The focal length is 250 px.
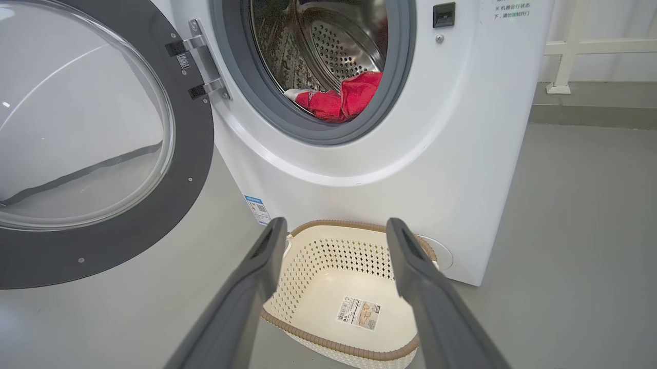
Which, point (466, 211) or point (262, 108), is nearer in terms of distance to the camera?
point (466, 211)

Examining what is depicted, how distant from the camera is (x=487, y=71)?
266 millimetres

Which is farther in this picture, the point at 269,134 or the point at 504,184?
the point at 269,134

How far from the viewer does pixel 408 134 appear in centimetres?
37.7

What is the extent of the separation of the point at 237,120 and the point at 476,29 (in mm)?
458

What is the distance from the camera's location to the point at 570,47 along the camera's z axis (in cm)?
83.4

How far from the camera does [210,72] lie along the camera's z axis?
469 millimetres

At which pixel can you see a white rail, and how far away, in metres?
(564, 50), 0.847 metres

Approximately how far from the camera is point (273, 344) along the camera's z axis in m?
0.52

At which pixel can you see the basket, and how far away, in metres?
(328, 256), 0.607 metres

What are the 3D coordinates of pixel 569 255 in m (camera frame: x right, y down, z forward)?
(0.525, 0.109, 0.528)

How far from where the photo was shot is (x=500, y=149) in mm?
312

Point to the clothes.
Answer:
(344, 97)

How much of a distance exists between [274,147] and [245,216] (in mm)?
424

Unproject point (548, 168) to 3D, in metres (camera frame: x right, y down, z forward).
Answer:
(0.671, -0.114, 0.746)

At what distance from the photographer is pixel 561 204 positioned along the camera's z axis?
25.13 inches

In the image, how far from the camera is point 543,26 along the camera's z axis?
0.22 meters

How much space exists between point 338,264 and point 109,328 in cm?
62.6

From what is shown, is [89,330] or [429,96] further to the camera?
[89,330]

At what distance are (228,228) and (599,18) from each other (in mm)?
1425
